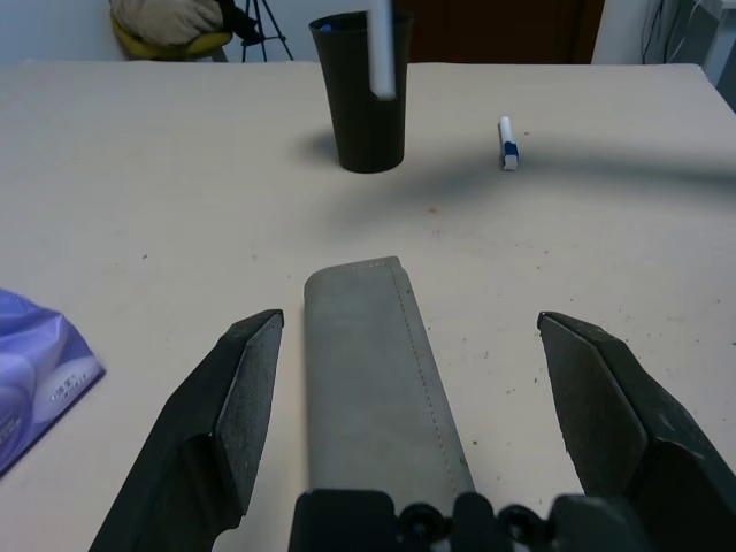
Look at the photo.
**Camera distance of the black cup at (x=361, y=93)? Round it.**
Around 14 inches.

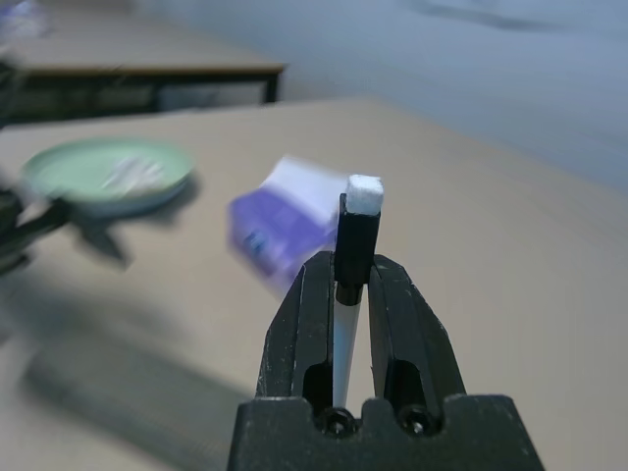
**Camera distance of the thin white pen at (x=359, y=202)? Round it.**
Around 4 inches.

